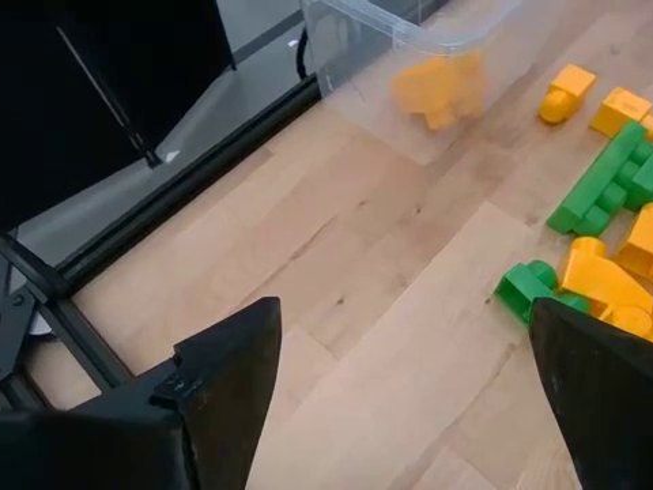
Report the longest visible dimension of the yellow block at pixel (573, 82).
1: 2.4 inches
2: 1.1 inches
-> 1: 2.4 inches
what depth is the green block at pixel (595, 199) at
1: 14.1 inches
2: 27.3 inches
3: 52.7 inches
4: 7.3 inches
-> 1: 14.1 inches
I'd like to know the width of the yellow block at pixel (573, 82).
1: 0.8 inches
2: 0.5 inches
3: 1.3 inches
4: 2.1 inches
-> 3: 1.3 inches
